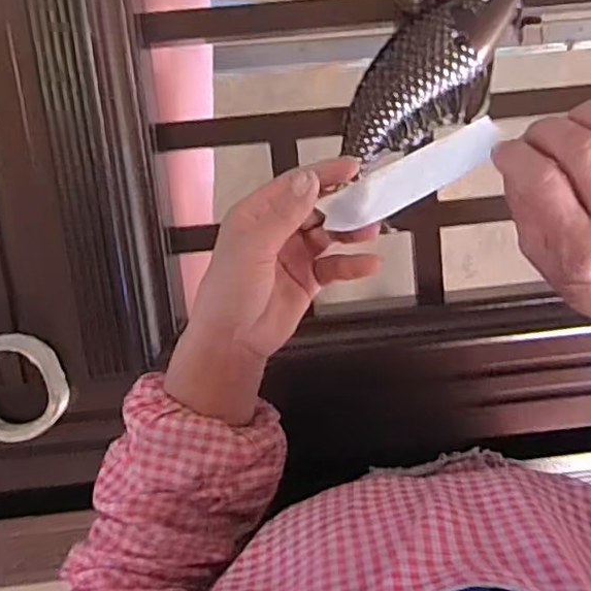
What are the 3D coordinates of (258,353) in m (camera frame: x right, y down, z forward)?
(-0.024, 0.038, 0.415)

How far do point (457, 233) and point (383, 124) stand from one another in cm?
17.6

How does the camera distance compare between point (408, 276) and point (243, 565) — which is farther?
point (408, 276)

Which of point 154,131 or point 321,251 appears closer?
point 321,251

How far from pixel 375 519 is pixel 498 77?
1127 mm

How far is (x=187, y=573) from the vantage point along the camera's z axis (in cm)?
41.4

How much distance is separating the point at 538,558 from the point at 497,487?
0.080 meters

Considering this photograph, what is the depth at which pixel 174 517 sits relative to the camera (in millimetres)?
410

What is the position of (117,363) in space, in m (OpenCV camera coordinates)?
(-0.160, 0.062, 0.578)

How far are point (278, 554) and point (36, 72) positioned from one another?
0.433m

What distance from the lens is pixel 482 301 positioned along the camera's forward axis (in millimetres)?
581

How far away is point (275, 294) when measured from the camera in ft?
1.360

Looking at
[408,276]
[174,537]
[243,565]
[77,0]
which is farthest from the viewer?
[408,276]

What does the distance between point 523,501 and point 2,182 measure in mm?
480

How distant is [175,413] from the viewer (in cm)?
40.3

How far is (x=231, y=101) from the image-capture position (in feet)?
4.327

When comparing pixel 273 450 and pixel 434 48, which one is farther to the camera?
pixel 434 48

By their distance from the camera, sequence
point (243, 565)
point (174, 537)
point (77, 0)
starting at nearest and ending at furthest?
point (243, 565) < point (174, 537) < point (77, 0)

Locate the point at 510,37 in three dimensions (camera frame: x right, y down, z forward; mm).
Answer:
(357, -429, 1029)

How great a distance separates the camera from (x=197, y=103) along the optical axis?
2.199ft

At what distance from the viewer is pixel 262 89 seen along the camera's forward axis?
4.311 feet

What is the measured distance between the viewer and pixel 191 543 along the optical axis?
1.367 ft

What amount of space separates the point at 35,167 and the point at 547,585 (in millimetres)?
495
